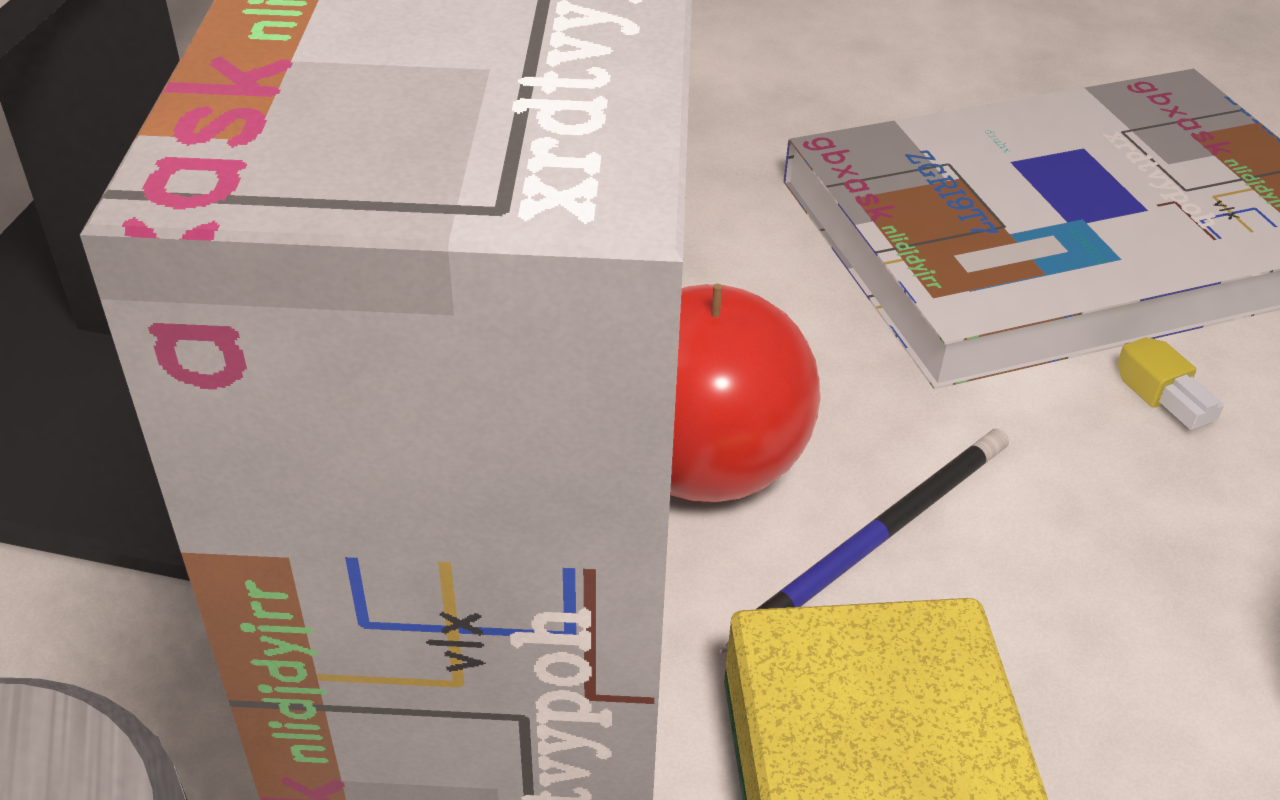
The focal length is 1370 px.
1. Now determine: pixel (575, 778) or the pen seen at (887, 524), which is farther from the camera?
pen seen at (887, 524)
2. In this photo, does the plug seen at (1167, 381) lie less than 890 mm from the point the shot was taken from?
yes
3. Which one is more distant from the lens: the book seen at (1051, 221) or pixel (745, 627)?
book seen at (1051, 221)
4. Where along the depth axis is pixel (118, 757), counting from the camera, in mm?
220
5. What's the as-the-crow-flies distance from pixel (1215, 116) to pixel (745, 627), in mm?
330
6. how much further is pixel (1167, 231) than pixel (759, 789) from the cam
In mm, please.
173
